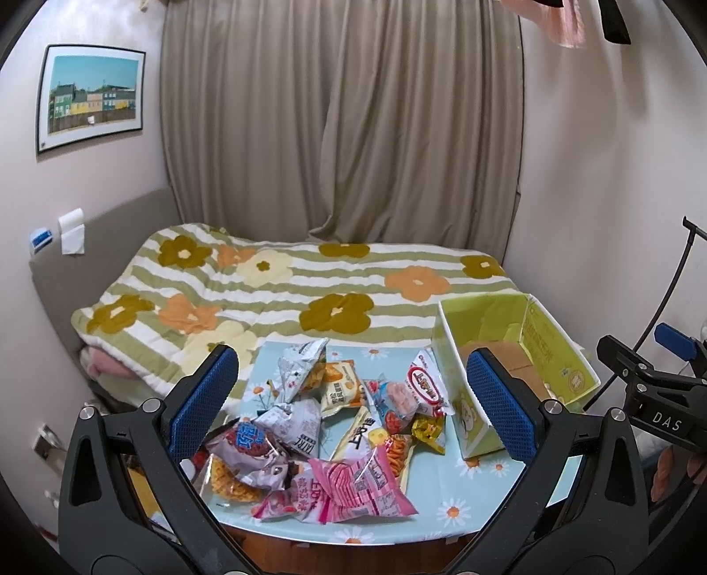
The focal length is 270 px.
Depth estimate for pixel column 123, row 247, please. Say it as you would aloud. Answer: Nine hundred eighty-five millimetres.
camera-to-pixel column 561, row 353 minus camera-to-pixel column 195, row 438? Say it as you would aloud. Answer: Three hundred forty-six millimetres.
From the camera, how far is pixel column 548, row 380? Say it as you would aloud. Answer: Four hundred forty-three millimetres.
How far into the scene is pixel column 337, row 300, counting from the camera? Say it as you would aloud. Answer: One thousand ninety-five millimetres.
